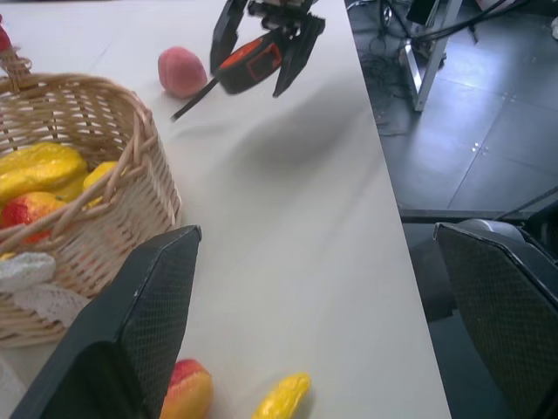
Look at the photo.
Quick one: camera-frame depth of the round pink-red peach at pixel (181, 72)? Approx. 15.7 in
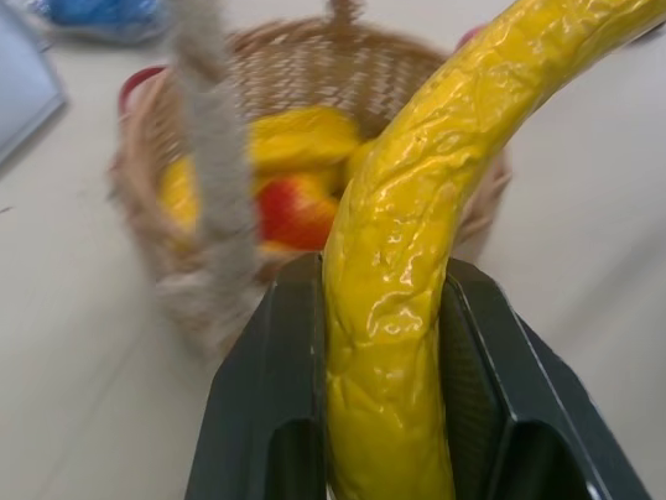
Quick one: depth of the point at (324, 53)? Approx. 12.3 in
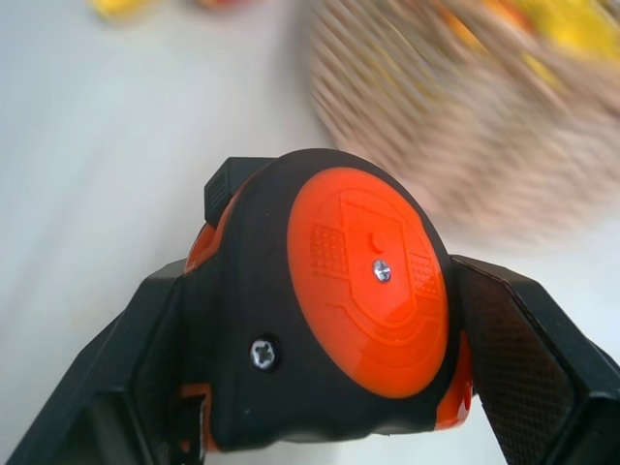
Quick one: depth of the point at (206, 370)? Approx. 2.6 in
